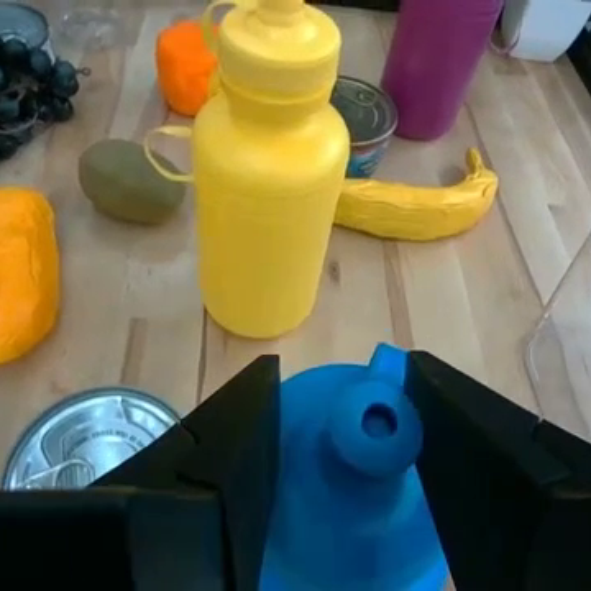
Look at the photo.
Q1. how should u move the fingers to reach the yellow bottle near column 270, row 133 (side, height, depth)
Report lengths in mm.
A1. left: 24 mm, then up: 39 mm, then forward: 132 mm

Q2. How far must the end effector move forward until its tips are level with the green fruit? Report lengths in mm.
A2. about 244 mm

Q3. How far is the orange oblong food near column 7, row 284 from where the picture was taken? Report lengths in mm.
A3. about 279 mm

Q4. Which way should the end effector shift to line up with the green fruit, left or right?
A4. left

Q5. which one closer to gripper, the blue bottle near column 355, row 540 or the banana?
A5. the blue bottle

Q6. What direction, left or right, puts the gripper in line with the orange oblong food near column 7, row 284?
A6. left

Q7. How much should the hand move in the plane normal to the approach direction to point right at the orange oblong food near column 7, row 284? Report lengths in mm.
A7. left: 166 mm, then down: 40 mm

